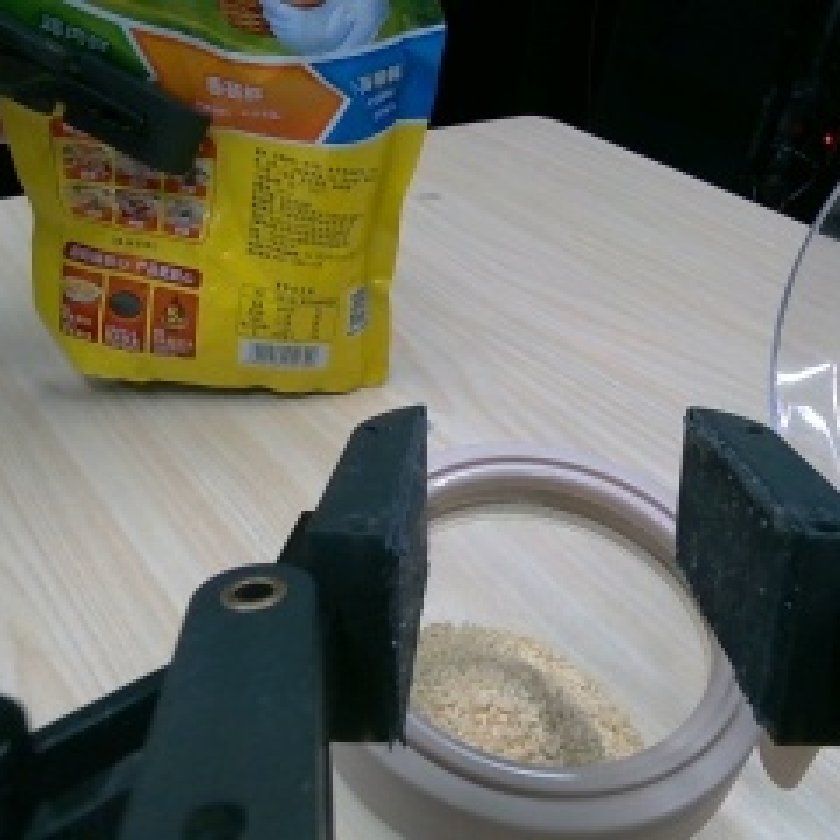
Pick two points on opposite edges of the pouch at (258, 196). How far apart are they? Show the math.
Actual span ≈ 12.9 cm
Opposite edges: (29, 196), (404, 196)
Span in the image = 404 - 29 = 375 px
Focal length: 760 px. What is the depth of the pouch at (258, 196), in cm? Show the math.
Depth = focal length * actual span / span in the image = 760 * 12.9 / 375 = 26.1 cm
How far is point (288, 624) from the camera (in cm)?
6.4
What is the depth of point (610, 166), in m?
0.595
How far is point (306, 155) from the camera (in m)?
0.254
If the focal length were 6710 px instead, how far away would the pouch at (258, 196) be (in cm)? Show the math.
Depth = focal length * actual span / span in the image = 6710 * 12.9 / 375 = 230.8 cm
